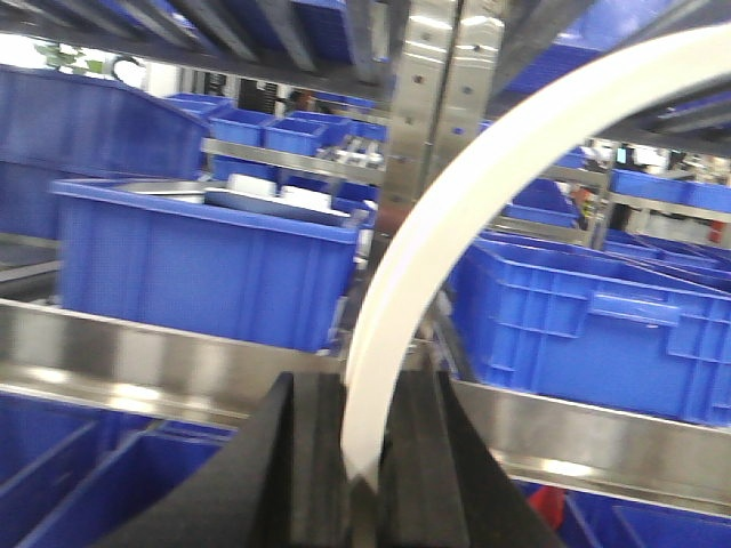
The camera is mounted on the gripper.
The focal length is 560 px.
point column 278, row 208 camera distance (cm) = 88
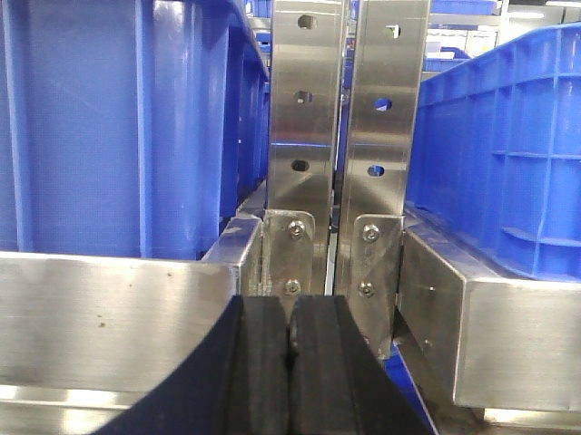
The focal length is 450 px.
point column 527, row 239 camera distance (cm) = 27
